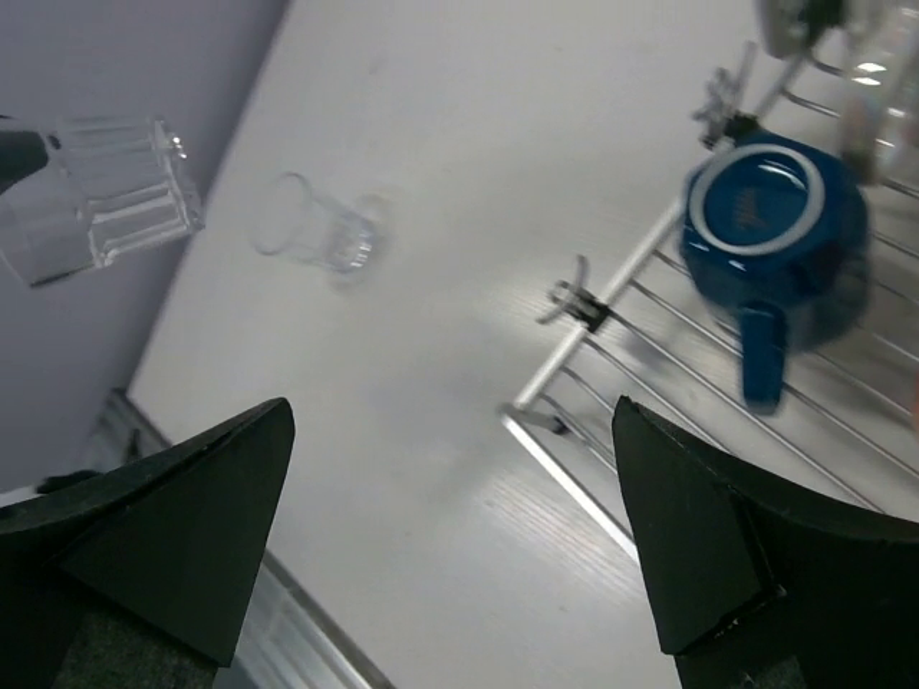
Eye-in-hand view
The gap from the gripper tips to the dish rack at (646, 340) is around 27 centimeters.
The gap from the gripper tips to the blue mug at (773, 244) is around 15 centimeters.
